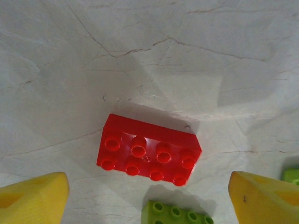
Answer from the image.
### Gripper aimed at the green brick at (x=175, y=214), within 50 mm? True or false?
false

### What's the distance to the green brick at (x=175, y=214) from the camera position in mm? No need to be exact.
153 mm

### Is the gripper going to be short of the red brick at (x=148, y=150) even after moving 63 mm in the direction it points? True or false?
false

